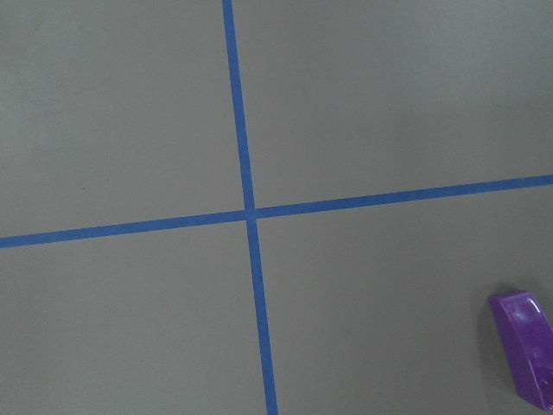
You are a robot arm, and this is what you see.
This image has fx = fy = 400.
Input: Depth to the surface at column 486, row 114, please. Measure in centimeters. Reply in plain English.
Output: It's 40.0cm away.
Input: Give an estimate of the distance between the surface at column 486, row 114 and the surface at column 252, row 194. Measure in centimeters. Reply in plain English.
Output: Roughly 24.6cm in a straight line.
Input: What's the z-distance of the surface at column 252, row 194 from the camera, in centimeters? Reply in plain English.
Output: Its depth is about 39.0cm.
Input: Estimate the camera's range to the surface at column 301, row 90. Measure in centimeters. Reply in plain English.
Output: It's 40.1cm away.
